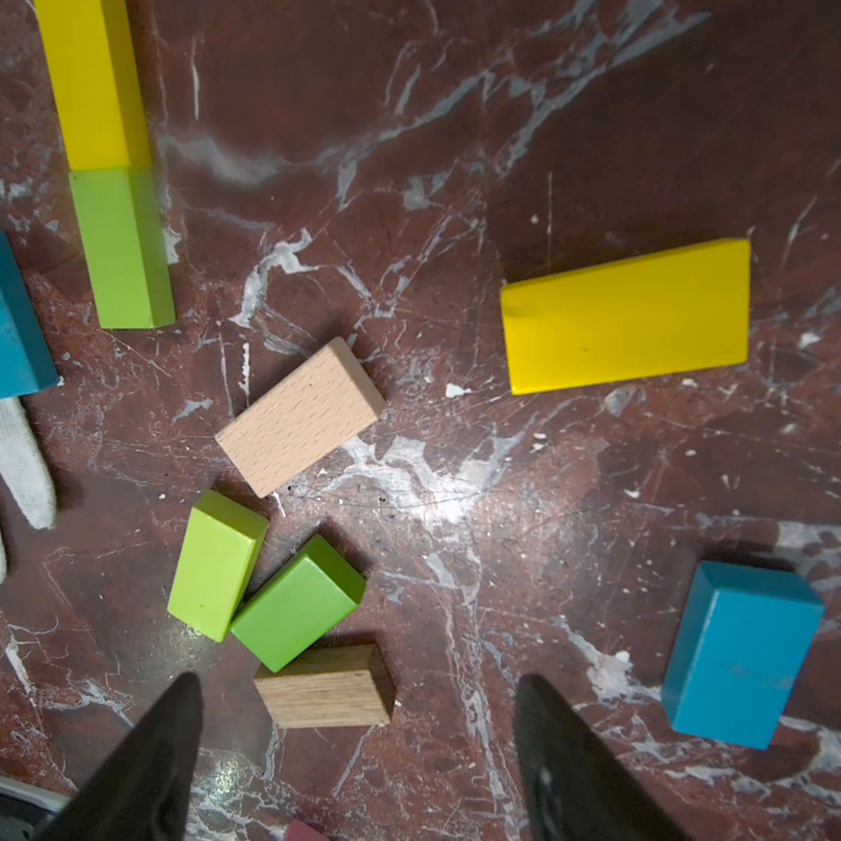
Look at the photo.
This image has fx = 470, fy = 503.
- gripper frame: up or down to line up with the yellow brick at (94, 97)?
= up
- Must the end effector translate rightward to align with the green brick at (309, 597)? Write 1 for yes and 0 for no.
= 0
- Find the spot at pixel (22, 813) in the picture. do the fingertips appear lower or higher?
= higher
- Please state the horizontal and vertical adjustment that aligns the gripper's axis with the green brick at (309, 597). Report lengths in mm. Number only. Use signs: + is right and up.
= (-21, -58)
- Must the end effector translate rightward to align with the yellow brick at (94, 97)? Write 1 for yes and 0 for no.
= 0
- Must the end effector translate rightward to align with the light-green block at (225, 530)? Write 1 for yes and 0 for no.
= 0
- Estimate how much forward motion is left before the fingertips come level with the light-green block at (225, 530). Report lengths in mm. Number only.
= 91
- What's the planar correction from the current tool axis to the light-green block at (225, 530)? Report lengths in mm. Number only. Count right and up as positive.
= (-55, -35)
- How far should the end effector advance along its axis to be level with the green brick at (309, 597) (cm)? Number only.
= 8.0
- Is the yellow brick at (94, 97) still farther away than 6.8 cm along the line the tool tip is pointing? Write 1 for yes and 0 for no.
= 1
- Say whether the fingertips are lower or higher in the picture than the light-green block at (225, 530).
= lower
